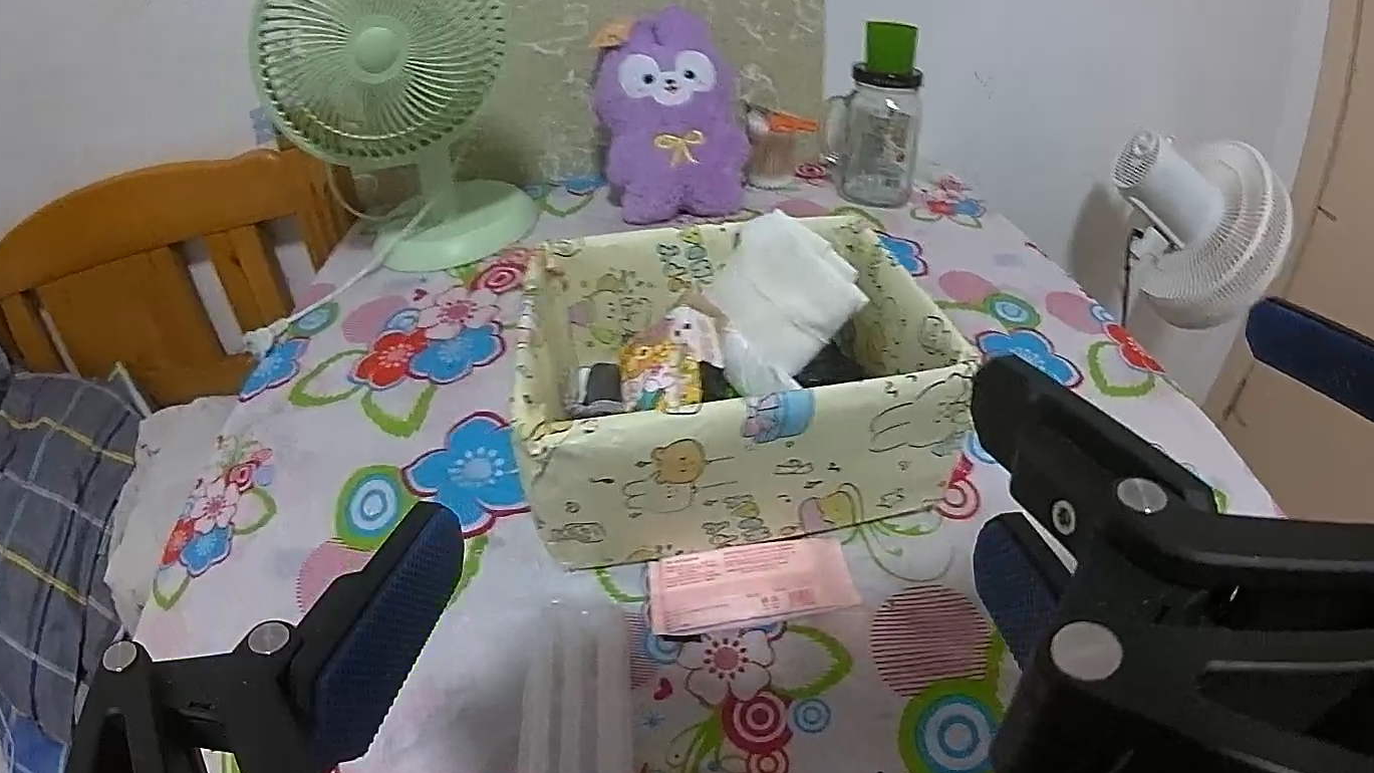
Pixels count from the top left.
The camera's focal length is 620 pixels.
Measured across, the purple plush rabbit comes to 0.126 metres.
